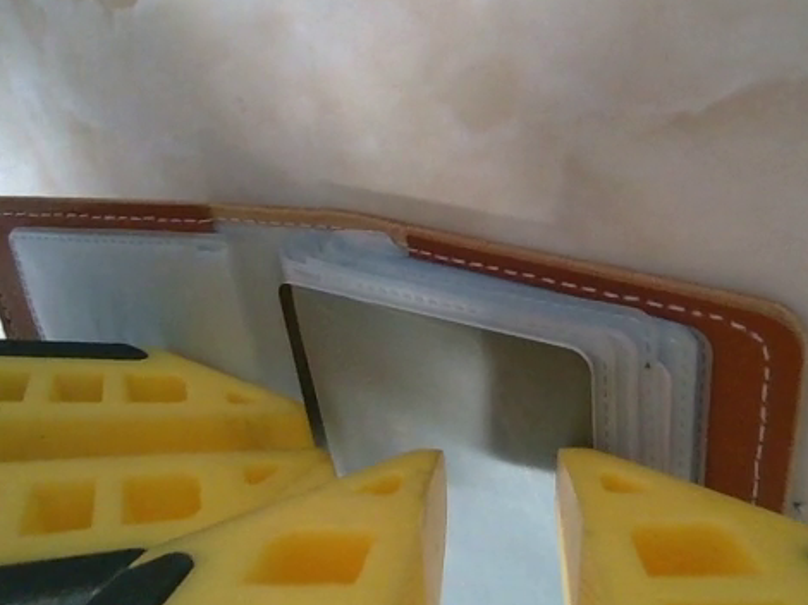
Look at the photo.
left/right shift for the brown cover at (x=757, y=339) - right: 1.2 in
